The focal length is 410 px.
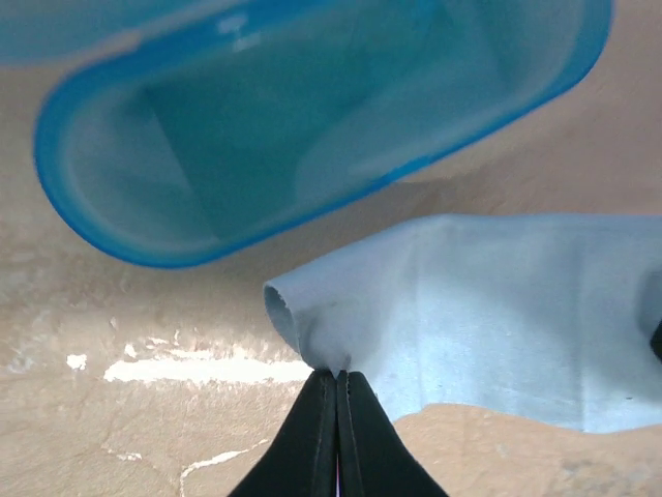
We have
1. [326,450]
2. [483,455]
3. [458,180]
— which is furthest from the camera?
[483,455]

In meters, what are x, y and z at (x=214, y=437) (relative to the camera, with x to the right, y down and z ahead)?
(-0.040, 0.064, 0.138)

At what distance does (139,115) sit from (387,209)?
8.1 cm

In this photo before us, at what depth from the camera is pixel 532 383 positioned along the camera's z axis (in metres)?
0.125

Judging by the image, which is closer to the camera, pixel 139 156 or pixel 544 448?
pixel 139 156

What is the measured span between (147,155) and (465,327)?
10.5 centimetres

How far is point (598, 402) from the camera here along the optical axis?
12.3 centimetres

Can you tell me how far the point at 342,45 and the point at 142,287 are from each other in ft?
0.314

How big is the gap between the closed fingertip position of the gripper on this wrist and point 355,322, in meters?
0.017

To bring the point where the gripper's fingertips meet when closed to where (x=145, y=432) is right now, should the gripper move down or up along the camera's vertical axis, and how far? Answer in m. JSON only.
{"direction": "down", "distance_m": 0.026}

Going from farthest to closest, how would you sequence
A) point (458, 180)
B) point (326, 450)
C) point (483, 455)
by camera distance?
point (483, 455) → point (458, 180) → point (326, 450)

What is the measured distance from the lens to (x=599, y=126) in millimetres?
151

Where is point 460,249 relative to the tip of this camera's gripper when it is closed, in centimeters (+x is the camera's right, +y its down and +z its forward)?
(3.5, -3.4, 2.0)

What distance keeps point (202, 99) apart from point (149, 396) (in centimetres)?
9.4

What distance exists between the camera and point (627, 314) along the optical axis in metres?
0.118

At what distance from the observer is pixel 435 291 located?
114mm

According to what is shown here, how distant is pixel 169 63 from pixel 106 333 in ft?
0.269

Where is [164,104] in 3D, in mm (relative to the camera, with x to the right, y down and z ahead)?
(-48, -41, 114)

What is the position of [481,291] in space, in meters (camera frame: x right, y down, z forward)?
(0.043, 0.012, 0.118)

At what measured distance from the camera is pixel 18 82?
0.345ft

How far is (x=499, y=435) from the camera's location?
16.8cm

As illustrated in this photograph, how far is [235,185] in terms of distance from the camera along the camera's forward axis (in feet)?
0.404

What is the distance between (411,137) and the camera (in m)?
0.134

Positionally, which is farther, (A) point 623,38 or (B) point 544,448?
(B) point 544,448

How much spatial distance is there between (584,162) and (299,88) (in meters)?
0.111

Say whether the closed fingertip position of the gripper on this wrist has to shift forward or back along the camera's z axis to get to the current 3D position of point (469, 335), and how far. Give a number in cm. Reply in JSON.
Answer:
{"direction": "forward", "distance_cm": 2.4}

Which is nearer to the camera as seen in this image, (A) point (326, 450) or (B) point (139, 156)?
(A) point (326, 450)
